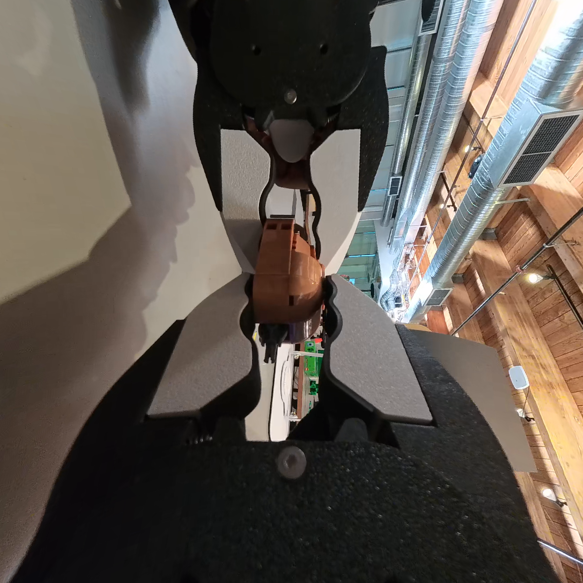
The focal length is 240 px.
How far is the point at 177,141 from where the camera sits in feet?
0.656

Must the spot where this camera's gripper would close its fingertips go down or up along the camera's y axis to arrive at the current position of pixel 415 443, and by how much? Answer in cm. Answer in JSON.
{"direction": "down", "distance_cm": 4.4}

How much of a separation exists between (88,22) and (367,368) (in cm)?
21.8

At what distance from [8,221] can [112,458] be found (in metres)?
0.104

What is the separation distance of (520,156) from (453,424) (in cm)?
324.0

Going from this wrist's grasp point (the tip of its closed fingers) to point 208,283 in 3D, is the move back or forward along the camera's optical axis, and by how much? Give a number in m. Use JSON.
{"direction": "forward", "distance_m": 0.097}

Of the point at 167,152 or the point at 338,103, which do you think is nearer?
the point at 338,103

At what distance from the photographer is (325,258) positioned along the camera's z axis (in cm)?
14.6

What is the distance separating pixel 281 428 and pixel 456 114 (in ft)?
17.818

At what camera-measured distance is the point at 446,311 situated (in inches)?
195.45

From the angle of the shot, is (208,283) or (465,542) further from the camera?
(208,283)

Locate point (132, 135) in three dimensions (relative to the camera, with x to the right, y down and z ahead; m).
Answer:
(-0.101, -0.099, 0.155)

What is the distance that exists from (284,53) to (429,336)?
0.661 metres

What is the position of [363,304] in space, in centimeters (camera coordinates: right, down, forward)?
(3.0, 0.5, 10.4)

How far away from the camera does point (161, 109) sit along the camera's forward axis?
0.596 ft

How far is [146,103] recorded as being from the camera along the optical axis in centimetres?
16.8

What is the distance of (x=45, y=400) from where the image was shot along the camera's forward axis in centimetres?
10.5

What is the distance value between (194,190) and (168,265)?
0.270ft

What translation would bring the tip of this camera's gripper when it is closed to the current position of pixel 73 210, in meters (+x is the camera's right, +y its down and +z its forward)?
(-0.106, -0.031, -0.025)

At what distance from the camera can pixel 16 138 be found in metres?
0.098

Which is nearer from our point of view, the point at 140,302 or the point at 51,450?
the point at 51,450

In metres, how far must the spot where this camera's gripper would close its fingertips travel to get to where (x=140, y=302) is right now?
0.099

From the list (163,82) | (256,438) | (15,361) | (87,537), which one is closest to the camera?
(87,537)

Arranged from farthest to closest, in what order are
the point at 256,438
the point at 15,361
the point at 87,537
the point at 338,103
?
1. the point at 256,438
2. the point at 338,103
3. the point at 15,361
4. the point at 87,537

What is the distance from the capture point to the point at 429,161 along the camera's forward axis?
189.04 inches

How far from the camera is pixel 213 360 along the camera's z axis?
76 millimetres

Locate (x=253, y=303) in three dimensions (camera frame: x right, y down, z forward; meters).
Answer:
(-0.017, 0.005, 0.109)
